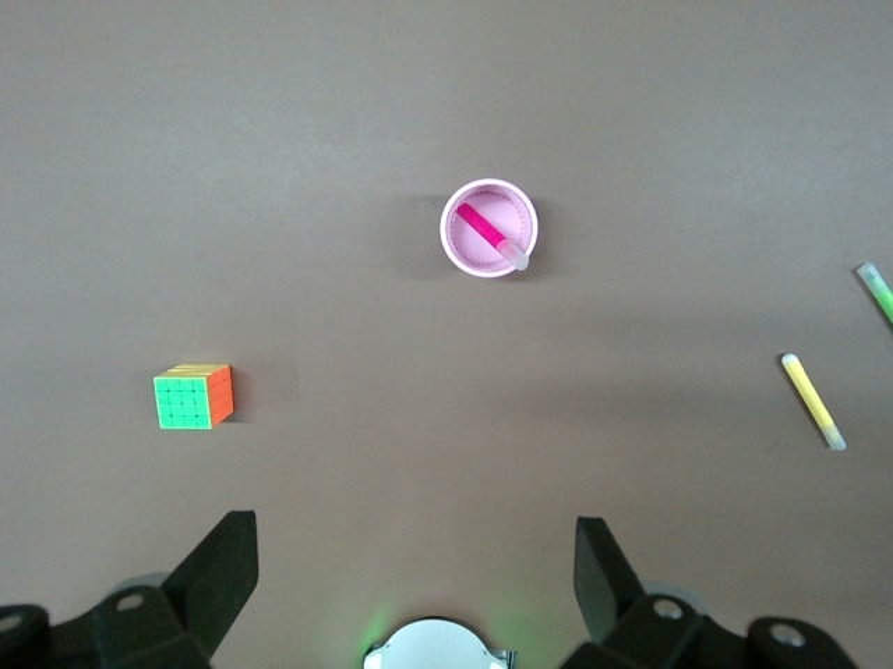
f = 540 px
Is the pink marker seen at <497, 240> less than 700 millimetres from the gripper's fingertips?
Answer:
Yes
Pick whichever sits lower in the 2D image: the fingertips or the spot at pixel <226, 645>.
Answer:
The spot at pixel <226, 645>
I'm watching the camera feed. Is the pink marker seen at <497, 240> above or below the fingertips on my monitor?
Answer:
Above
